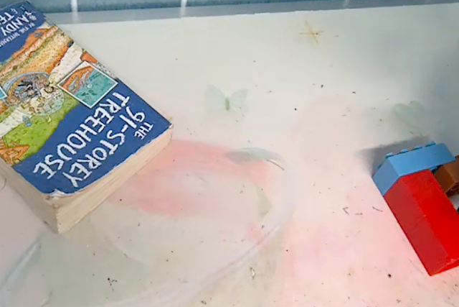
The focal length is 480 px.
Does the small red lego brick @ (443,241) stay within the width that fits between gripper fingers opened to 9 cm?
Yes.

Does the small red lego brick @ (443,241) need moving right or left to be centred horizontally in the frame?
Left.

